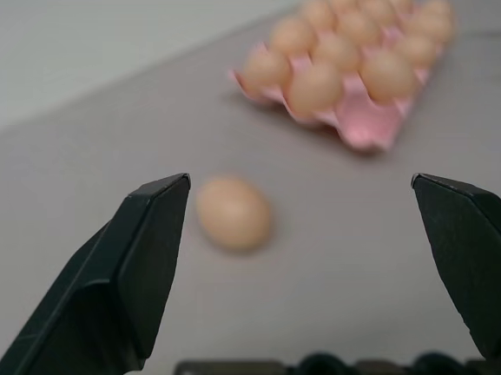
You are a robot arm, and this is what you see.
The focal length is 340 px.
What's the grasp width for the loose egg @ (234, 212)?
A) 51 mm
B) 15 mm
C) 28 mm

A

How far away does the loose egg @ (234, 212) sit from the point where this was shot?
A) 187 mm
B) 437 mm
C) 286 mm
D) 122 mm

A

